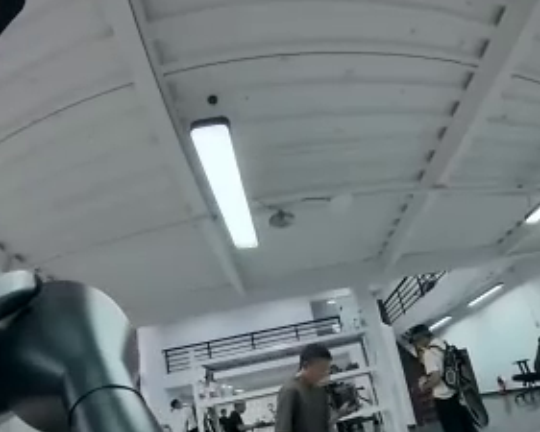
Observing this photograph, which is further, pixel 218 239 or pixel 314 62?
pixel 218 239

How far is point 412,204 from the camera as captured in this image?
9.282ft

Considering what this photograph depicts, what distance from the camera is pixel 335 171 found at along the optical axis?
2484 mm

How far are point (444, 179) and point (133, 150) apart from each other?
94.45 inches

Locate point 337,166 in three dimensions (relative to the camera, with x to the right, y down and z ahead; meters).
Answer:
(0.534, -0.423, 2.443)

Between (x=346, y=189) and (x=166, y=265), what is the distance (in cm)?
206.0

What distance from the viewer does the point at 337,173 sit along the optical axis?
2507mm

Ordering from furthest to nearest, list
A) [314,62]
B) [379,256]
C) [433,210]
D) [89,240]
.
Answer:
1. [379,256]
2. [433,210]
3. [89,240]
4. [314,62]

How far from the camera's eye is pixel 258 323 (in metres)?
6.326

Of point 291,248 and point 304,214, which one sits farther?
point 291,248

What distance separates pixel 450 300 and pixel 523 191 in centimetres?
271.4

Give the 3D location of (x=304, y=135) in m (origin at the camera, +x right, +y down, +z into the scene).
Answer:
(0.232, -0.578, 2.159)

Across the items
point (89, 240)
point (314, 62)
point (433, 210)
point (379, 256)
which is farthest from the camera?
point (379, 256)

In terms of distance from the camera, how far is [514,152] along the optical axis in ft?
7.754

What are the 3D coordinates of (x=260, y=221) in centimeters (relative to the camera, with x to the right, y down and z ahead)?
(-9.4, 5.2, 288.7)

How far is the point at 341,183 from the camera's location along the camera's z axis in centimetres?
260.3

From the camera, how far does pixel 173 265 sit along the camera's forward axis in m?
3.242

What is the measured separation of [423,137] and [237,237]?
1.679 meters

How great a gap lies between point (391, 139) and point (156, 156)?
5.590 ft

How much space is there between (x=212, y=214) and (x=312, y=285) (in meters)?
1.887

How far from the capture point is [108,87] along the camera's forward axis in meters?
1.647

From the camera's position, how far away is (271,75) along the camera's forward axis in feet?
5.855

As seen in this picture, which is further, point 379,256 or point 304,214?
point 379,256
